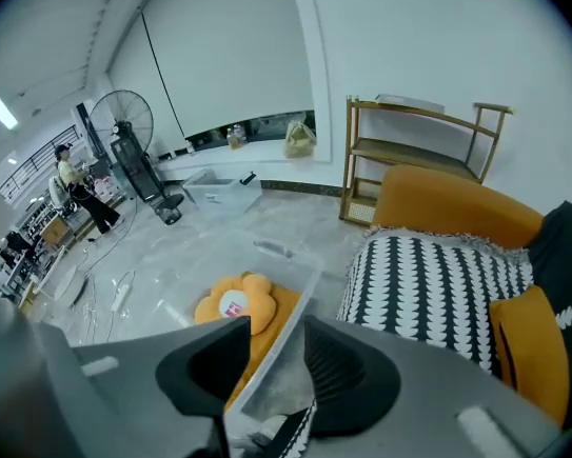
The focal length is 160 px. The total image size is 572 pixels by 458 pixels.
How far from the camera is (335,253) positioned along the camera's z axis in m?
0.85

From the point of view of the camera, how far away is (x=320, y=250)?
881mm

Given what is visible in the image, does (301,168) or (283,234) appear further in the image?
(301,168)

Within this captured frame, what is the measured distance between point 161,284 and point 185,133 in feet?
6.03

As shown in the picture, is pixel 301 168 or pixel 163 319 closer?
pixel 163 319

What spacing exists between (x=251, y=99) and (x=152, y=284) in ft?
5.30

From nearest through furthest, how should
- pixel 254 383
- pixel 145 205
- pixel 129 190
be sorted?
pixel 254 383 < pixel 145 205 < pixel 129 190

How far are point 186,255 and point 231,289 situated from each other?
64.6 centimetres

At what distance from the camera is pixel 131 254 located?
1122 mm

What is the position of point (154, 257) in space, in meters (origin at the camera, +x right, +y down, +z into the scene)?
(-1.062, 0.222, 1.040)

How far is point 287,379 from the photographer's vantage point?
432 millimetres

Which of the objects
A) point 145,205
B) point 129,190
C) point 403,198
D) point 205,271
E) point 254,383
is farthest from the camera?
point 129,190

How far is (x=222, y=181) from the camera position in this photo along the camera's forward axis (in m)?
1.63

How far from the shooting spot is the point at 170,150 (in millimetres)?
1982

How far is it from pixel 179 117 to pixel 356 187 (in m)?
2.13

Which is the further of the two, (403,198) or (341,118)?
(341,118)

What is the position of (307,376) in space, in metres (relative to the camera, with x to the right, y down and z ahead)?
(0.084, 0.514, 0.434)

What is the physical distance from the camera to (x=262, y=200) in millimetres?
1361

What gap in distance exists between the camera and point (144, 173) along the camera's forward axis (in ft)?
6.07

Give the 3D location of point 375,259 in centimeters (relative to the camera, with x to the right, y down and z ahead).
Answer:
(23.1, 7.6, 38.1)

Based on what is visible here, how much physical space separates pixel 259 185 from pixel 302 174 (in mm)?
408

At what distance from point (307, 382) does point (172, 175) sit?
2.78m

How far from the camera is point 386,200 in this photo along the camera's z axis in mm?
408
